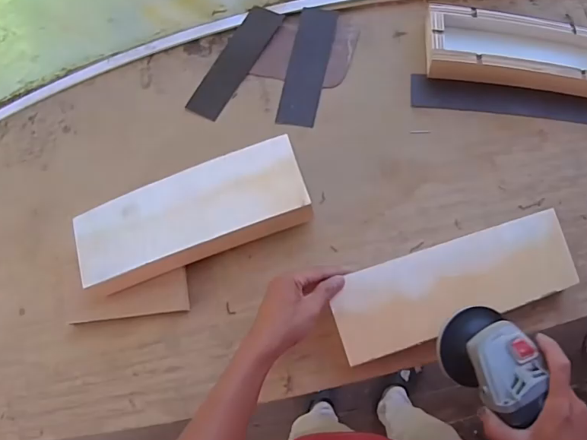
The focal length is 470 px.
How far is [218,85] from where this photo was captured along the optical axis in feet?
2.12

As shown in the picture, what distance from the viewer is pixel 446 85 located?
60.7 centimetres

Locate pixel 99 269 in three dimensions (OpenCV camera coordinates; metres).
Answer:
(-0.244, 0.055, 0.549)

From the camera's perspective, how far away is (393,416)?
1.01m

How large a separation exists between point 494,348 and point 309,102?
40.3 cm

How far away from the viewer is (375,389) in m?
1.30

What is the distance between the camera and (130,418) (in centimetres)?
57.0

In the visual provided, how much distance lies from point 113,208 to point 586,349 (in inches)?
54.95

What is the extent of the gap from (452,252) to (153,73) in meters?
0.50

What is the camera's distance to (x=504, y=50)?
0.57 meters

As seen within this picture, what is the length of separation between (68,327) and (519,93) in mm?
717

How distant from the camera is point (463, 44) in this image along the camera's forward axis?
57.4 cm

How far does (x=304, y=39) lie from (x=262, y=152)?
20.8cm

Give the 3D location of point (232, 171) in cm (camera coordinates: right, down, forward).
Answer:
(-7.3, -5.8, 55.3)

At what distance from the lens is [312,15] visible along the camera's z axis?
0.65 metres

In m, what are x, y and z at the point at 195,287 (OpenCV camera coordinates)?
(-0.128, 0.085, 0.593)

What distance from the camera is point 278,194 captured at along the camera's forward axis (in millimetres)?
541
